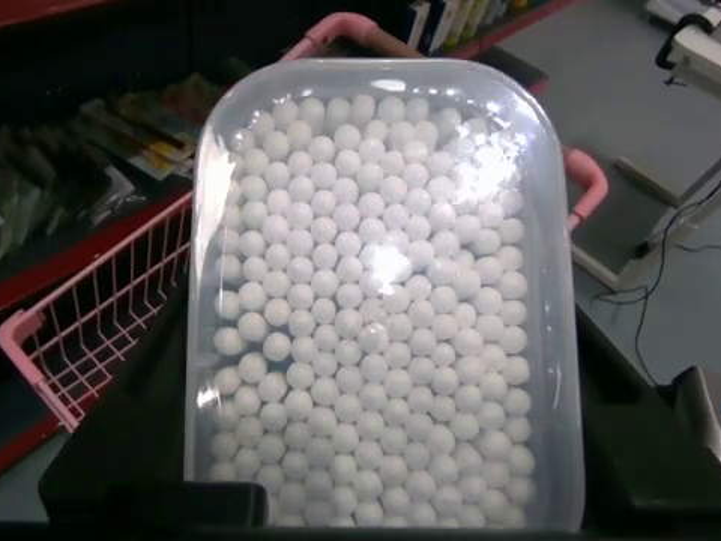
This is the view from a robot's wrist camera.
Measured from the camera, the closer of the point at (39, 200) and the point at (655, 187) is the point at (39, 200).
Measured from the camera, the closer of the point at (47, 164) and the point at (697, 116) is the point at (47, 164).
Measured from the camera, the closer of the point at (179, 187) and the point at (613, 265) is the point at (179, 187).
Seen from the camera, the point at (126, 78) lies at a depth of 0.995 meters.
